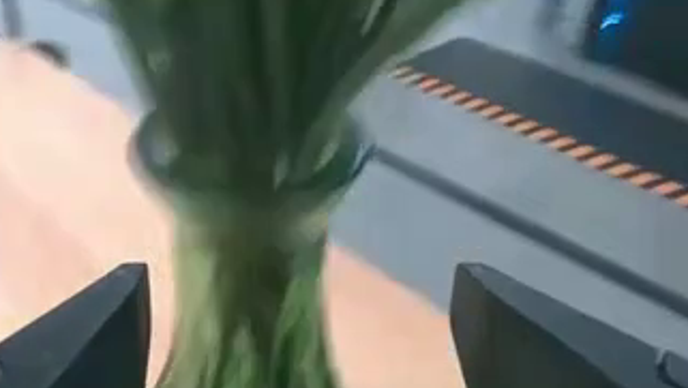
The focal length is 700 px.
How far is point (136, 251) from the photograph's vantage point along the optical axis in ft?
0.84

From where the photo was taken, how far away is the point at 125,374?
8.8 cm

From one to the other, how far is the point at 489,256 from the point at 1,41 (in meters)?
1.96

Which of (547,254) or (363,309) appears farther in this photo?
(547,254)

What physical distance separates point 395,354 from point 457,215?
2.16 m

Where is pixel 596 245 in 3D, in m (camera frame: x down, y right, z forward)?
(0.161, 0.782, 2.311)

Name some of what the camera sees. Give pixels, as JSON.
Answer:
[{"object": "vase", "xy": [243, 335]}]

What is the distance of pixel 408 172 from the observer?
2532mm

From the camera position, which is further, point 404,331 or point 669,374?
point 404,331

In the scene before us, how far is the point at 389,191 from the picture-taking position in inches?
95.68

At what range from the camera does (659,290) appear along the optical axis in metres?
2.18

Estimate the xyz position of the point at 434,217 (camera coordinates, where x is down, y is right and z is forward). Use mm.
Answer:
(77, 285, 2346)

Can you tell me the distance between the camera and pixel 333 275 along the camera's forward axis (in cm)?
25.8

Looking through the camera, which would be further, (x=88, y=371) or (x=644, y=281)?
(x=644, y=281)

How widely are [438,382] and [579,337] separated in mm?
146

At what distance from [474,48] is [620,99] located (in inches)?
26.91

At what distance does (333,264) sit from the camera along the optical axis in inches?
10.33

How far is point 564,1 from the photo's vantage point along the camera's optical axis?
3738 mm
